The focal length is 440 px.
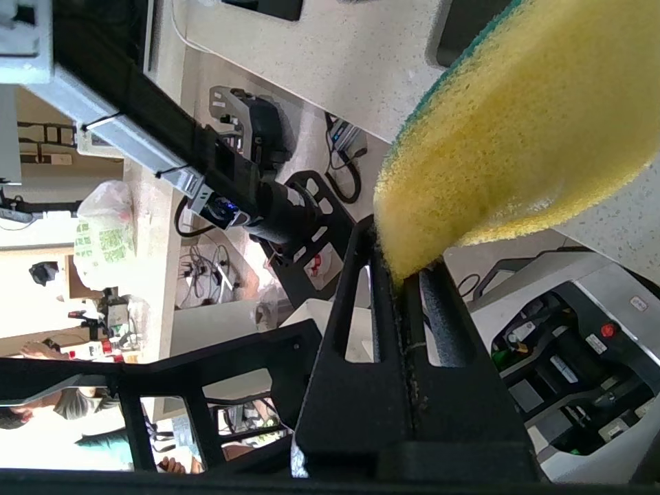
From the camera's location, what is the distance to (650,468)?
2.837 ft

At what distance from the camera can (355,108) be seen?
59.1 cm

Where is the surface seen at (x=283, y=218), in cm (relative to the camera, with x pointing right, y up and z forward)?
(-6.6, 4.2, 63.6)

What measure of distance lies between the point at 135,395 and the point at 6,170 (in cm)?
165.3

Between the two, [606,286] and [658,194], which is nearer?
[658,194]

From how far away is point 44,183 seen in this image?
9.854ft

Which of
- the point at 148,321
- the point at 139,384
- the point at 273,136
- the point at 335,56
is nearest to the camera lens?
the point at 139,384

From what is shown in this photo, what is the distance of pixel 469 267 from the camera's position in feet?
4.719

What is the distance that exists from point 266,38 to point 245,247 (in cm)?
225.4

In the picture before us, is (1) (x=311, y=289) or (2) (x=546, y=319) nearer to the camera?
(1) (x=311, y=289)

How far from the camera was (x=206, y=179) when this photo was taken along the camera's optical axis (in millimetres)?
513

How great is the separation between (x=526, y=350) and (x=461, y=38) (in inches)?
33.31

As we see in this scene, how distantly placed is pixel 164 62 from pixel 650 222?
1258mm

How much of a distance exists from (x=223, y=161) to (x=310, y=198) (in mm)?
177

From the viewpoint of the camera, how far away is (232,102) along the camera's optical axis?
2368 mm

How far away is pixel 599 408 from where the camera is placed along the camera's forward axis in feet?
3.398

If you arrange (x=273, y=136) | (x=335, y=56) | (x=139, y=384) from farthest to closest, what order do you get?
(x=273, y=136) → (x=335, y=56) → (x=139, y=384)

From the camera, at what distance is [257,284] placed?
9.087ft

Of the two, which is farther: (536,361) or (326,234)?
(536,361)

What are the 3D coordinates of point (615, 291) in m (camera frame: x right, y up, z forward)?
(0.592, -0.090, 0.890)

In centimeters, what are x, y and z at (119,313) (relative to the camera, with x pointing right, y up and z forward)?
(-84.0, -26.4, 180.0)

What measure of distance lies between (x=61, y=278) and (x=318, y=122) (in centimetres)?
396.9

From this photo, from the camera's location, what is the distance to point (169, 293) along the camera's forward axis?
1.423m
